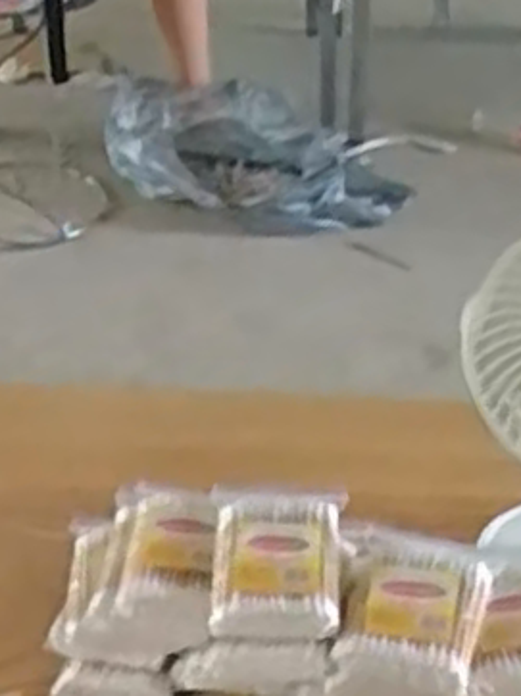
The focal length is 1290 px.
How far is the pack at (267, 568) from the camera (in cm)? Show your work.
Edges: (273, 495), (272, 641)
Actual size ≈ 6.7 cm
Size in the image = sqrt((273 - 272)^2 + (641 - 495)^2) = 146 px
Distance from the camera = focal length * actual size / size in the image = 1290 * 6.7 / 146 = 59.2 cm
